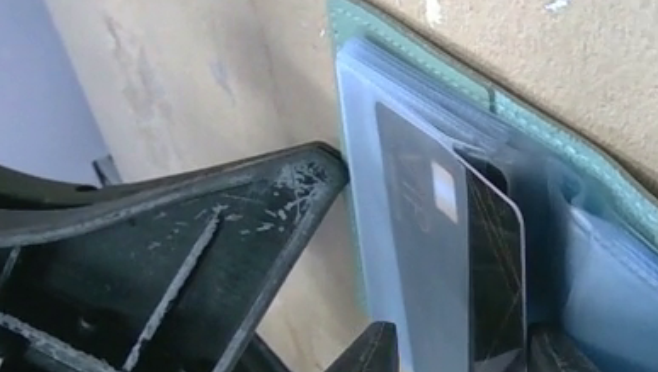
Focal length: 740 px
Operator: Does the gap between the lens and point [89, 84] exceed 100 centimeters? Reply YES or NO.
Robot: NO
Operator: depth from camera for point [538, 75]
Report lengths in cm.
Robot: 12.7 centimeters
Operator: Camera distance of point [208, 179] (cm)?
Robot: 20.3 centimeters
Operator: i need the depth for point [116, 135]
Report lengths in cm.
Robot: 55.9 centimeters
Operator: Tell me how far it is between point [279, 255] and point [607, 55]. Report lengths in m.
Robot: 0.118 meters
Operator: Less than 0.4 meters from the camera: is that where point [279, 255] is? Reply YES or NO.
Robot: YES
